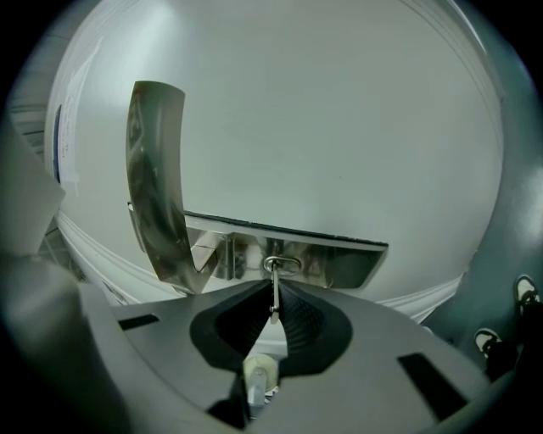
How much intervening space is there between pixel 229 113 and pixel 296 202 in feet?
0.30

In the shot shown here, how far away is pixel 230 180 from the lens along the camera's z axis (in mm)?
103

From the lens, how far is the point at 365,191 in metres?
0.10

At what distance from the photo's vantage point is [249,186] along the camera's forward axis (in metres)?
0.10

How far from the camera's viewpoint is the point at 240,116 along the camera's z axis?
84 millimetres

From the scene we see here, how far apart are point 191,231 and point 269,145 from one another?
0.10 metres

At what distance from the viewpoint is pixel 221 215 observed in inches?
4.51

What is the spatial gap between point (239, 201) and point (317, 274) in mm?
110

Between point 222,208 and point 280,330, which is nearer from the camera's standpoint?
point 222,208

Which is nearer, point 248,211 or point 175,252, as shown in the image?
point 175,252

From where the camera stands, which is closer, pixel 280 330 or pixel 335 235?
pixel 335 235

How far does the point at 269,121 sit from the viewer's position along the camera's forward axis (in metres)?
0.09

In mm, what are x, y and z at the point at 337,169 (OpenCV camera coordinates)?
(53, -40, 98)

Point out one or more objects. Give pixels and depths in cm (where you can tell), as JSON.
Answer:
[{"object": "white door", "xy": [356, 127], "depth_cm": 8.4}, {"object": "lever handle", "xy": [157, 186], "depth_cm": 4.3}, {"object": "key", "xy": [275, 287]}]

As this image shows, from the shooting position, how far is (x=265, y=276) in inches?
5.19

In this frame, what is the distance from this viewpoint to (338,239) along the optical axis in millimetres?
118

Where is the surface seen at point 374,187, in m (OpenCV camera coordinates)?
(0.095, -0.028, 0.102)

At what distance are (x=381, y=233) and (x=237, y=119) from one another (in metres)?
0.18
